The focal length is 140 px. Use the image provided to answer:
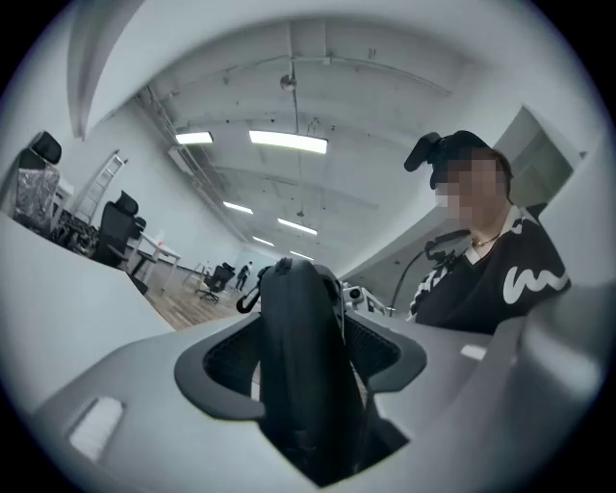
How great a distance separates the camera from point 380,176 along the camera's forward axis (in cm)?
229.6

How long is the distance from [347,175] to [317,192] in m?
0.960

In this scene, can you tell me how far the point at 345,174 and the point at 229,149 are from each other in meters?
2.707

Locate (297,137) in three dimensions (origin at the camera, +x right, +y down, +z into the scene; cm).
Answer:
(-8.5, -138.3, 164.3)

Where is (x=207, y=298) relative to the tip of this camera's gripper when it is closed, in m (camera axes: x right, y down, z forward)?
(-2.525, 1.374, 3.114)

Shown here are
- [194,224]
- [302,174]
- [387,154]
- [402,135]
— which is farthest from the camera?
[194,224]

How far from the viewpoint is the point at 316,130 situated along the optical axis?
1.946m

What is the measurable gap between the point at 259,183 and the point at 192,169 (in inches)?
80.42

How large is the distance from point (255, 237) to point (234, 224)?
110.3cm

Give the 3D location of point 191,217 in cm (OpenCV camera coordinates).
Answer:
(-397.8, -91.5, 429.5)

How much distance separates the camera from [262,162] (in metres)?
3.028

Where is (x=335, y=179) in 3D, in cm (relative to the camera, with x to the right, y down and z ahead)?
(64.4, -132.6, 283.9)

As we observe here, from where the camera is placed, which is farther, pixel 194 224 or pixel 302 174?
pixel 194 224

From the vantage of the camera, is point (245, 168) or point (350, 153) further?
point (245, 168)

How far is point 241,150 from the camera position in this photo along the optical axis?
111.04 inches

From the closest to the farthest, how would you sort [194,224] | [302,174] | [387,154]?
1. [387,154]
2. [302,174]
3. [194,224]

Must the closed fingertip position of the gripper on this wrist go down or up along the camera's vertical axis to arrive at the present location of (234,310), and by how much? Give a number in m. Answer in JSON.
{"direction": "down", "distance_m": 1.684}

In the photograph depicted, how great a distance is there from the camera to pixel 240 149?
279.4 cm

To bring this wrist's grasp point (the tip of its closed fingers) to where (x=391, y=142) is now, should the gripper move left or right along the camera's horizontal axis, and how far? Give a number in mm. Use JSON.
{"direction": "right", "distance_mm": 1236}

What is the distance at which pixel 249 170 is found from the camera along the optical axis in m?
3.432

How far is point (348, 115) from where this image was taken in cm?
153.5

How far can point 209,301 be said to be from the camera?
305.7cm

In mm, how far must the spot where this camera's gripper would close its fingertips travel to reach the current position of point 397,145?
2511

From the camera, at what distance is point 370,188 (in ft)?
8.663

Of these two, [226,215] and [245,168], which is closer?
[245,168]

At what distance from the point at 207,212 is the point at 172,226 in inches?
58.21

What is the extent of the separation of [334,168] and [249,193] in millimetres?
3096
